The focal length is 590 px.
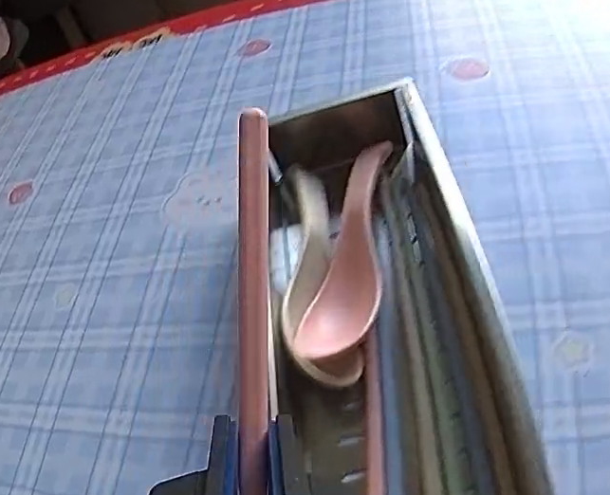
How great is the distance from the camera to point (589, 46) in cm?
35.1

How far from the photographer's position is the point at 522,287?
25.8 centimetres

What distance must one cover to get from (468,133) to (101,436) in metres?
0.264

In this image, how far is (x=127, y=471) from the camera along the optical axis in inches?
10.04

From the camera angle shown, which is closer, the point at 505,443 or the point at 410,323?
the point at 505,443

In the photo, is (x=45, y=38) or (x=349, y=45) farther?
(x=45, y=38)

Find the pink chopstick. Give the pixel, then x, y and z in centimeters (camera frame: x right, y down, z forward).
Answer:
(252,268), at (-1.2, 0.5, 13.6)

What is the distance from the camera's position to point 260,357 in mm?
129

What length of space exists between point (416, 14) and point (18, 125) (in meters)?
0.390

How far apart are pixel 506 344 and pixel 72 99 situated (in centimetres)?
46.8

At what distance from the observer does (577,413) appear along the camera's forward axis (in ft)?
0.698

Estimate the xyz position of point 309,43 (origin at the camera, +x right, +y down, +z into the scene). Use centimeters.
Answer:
(0.6, -16.2, 44.5)

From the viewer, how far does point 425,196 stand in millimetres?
302

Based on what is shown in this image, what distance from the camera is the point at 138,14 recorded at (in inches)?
48.36

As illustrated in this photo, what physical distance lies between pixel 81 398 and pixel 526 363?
0.226 metres

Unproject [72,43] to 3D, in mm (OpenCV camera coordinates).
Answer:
(-463, -424, 1073)

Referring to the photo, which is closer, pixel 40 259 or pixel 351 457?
pixel 351 457

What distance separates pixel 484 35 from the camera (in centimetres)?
38.8
